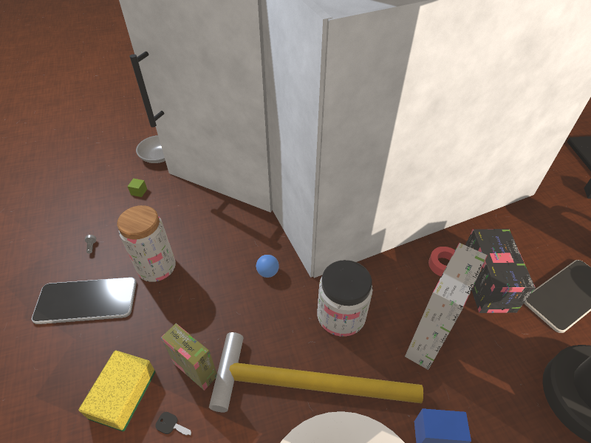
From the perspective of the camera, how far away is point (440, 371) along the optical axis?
656 mm

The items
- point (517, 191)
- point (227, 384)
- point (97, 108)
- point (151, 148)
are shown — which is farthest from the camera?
point (97, 108)

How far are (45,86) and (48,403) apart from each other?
2.944 feet

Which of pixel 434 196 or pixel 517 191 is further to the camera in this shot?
pixel 517 191

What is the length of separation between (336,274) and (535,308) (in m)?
0.350

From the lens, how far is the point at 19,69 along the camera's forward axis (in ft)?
4.062

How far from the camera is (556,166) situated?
96.5cm

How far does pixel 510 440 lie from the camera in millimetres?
592

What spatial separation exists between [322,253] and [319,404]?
9.11 inches

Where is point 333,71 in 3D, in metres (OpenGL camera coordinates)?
(0.042, 0.164, -0.476)

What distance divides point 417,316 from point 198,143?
0.503 metres

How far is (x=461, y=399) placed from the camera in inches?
24.72

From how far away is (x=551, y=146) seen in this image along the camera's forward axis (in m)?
0.795

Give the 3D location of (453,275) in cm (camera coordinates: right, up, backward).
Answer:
(19.9, -6.8, -54.9)

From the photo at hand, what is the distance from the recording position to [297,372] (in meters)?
0.629

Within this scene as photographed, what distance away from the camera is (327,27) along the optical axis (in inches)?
17.25

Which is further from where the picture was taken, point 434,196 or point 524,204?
point 524,204
